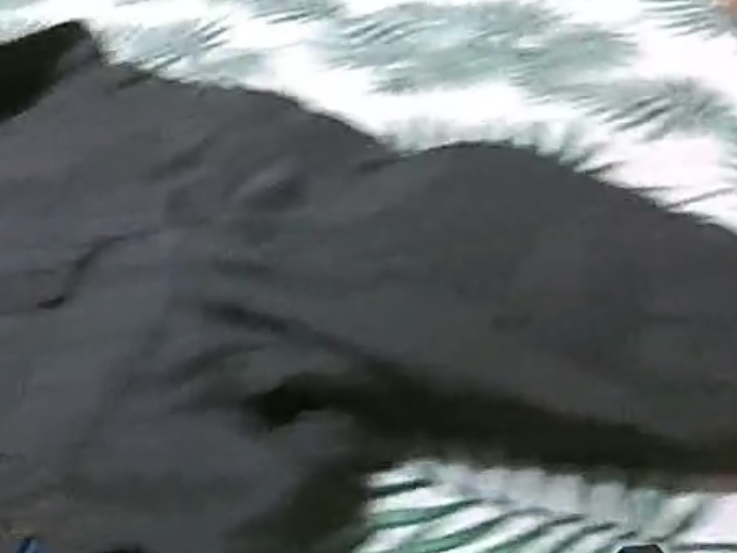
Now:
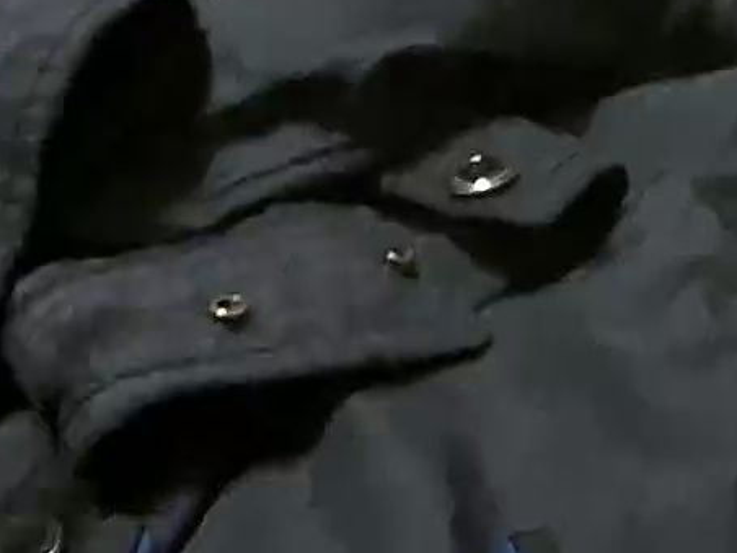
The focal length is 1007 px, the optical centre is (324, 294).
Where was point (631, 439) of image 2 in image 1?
out of view
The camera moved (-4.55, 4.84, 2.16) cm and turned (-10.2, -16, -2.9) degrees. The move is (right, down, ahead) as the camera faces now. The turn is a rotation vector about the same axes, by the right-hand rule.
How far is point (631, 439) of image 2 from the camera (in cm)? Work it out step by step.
Match in image 1: out of view, so can't triangulate
Estimated depth ≈ 15.3 cm
